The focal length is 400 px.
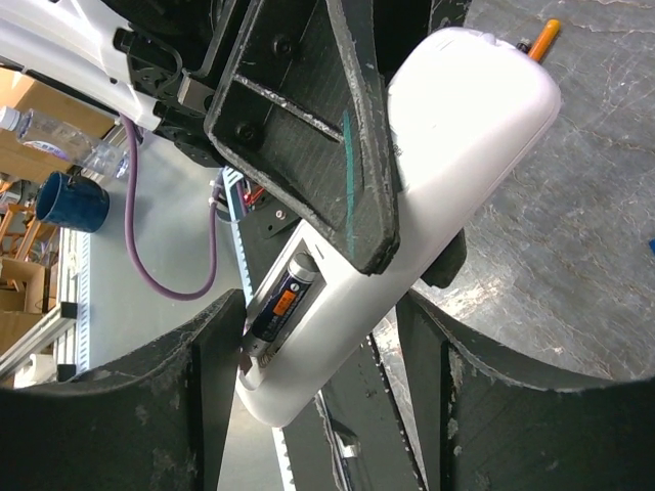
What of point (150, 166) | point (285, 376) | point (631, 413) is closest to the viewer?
point (631, 413)

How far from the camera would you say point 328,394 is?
1.152ft

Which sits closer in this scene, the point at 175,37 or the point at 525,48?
the point at 175,37

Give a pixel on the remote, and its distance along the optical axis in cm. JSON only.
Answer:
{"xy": [450, 165], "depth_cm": 9.2}

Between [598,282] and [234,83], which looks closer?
[234,83]

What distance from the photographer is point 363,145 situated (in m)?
0.10

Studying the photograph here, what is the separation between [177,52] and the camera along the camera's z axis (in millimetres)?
226

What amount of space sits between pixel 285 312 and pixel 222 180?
0.43 m

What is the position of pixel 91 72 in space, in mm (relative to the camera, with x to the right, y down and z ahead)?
(-183, -136, 310)

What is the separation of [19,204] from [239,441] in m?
3.39

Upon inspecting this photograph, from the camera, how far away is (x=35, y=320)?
217.6 centimetres

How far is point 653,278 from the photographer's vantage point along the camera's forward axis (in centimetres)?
24.0

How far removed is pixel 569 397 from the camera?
4.5 centimetres

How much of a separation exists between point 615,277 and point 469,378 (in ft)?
0.77

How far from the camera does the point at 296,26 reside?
0.417 feet

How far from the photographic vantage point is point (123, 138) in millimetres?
738

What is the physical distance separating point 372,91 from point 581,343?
0.24 m

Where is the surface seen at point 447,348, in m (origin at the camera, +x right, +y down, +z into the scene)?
(0.027, 0.023, 0.089)
